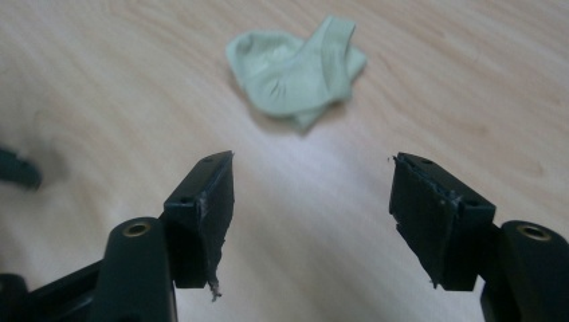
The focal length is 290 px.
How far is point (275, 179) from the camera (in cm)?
18.9
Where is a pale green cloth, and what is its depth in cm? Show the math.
Location: (295, 74)
Edge pixels: (242, 86), (364, 63)
Apparent size = sqrt((364 - 242)^2 + (86 - 63)^2) = 124 px
Physical size ≈ 9.4 cm
Distance = focal length * physical size / apparent size = 290 * 9.4 / 124 = 22.0 cm
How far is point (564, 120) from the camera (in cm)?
21.2
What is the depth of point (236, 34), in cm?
24.6
